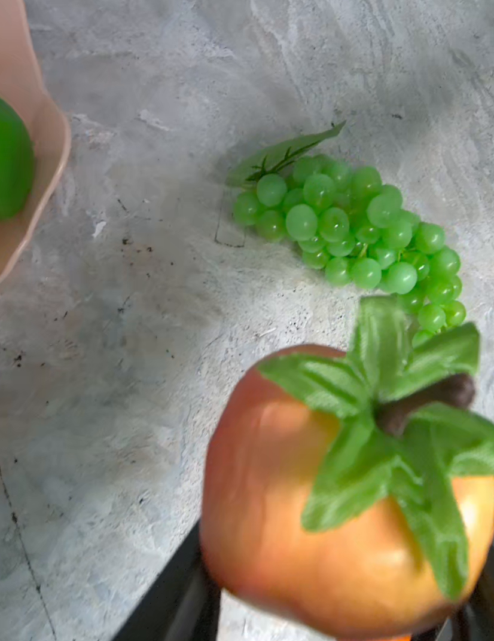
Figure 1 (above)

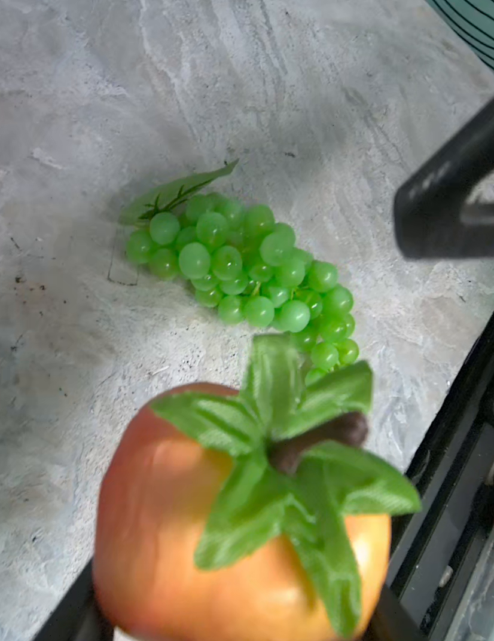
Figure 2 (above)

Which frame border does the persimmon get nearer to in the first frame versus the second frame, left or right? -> right
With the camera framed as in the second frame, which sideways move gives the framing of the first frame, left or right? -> left
